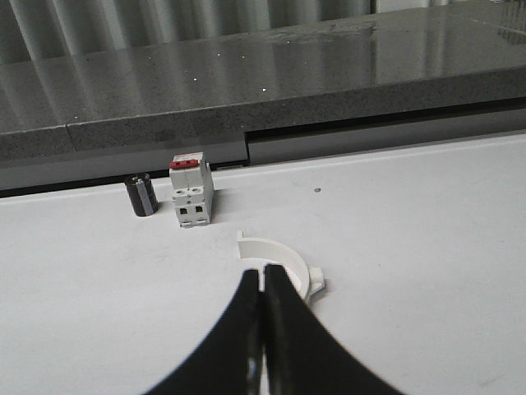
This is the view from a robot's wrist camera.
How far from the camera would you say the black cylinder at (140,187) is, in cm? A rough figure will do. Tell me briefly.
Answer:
Measured from the camera, the black cylinder at (140,187) is 47 centimetres away.
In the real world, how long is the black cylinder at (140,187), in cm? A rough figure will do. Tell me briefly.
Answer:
A ruler laid along the black cylinder at (140,187) would read about 5 centimetres.
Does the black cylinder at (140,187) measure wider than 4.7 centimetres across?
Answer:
No
